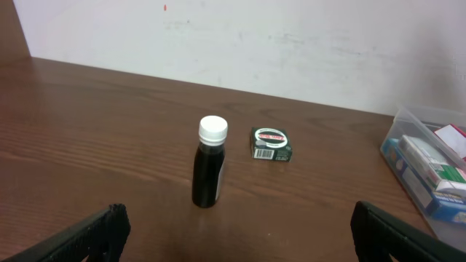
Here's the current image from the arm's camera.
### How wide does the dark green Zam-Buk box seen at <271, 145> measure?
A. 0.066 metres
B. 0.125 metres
A.

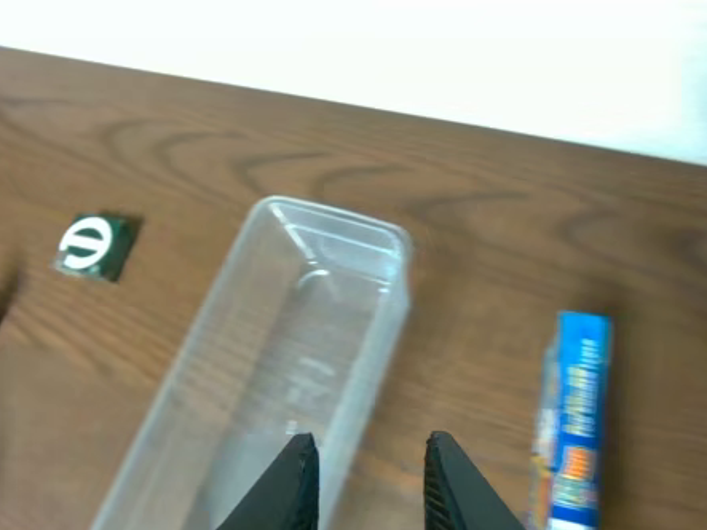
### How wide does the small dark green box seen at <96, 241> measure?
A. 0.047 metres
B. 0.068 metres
B.

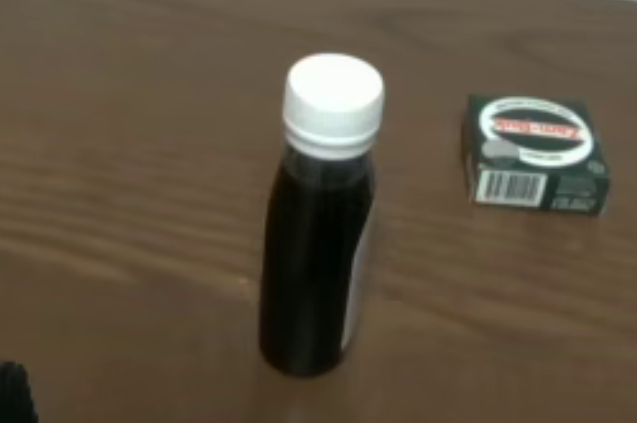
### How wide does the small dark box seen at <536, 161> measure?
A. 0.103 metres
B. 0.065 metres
B.

